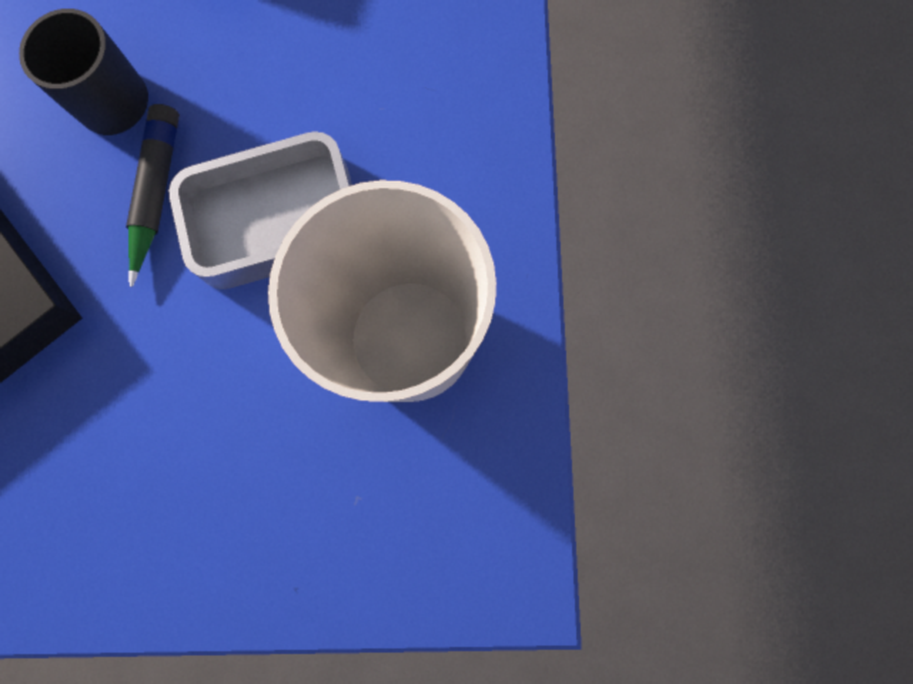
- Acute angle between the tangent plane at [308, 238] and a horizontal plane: 82°
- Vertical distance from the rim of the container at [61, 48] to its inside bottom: 1.8 inches
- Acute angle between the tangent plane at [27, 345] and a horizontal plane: 90°
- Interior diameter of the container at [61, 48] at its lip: 1.4 inches
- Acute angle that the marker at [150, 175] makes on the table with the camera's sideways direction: 84°
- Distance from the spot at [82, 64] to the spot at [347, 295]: 7.2 inches
